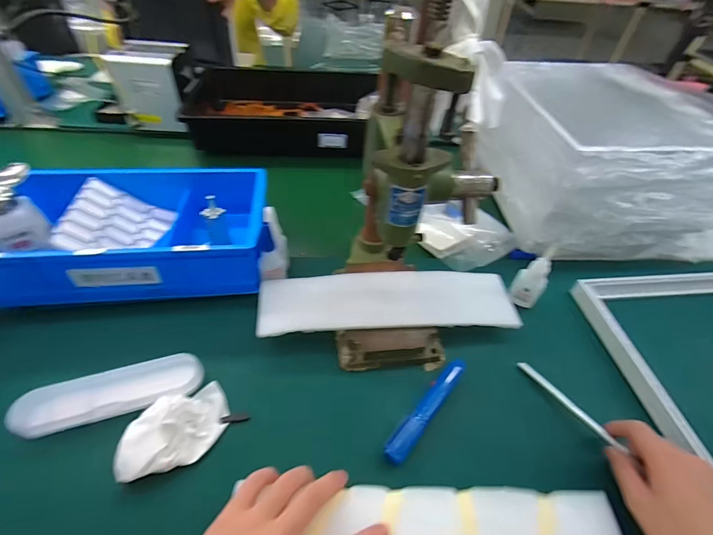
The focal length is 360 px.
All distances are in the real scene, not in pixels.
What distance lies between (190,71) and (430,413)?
2.616ft

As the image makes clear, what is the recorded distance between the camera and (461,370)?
42.2cm

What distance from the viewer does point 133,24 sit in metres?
0.824

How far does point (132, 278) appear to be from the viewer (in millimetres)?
449

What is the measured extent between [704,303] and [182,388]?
75.1cm

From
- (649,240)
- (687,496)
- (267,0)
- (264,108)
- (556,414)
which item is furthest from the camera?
(267,0)

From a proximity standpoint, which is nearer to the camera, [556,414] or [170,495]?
[170,495]

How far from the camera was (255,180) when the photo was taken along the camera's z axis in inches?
21.43

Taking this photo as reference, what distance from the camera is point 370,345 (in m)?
0.427

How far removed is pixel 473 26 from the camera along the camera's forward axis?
1.138 ft

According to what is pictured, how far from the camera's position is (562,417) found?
399 mm

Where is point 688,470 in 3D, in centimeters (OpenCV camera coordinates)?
(28.4, 17.3, 30.7)

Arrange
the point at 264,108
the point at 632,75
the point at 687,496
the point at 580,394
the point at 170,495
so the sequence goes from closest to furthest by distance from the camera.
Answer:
the point at 687,496 < the point at 170,495 < the point at 580,394 < the point at 632,75 < the point at 264,108

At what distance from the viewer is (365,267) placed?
1.674 ft

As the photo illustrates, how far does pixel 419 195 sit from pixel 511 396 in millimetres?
267

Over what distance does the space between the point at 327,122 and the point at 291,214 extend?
0.223 m

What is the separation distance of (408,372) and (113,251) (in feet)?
1.249

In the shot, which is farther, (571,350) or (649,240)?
(649,240)

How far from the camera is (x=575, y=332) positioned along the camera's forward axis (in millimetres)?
488

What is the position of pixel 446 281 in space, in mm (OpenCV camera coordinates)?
(122, 18, 483)

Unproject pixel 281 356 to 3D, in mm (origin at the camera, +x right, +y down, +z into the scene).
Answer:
(-97, 115, 463)

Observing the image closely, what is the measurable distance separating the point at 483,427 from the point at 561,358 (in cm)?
15.2

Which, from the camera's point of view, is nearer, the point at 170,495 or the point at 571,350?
the point at 170,495
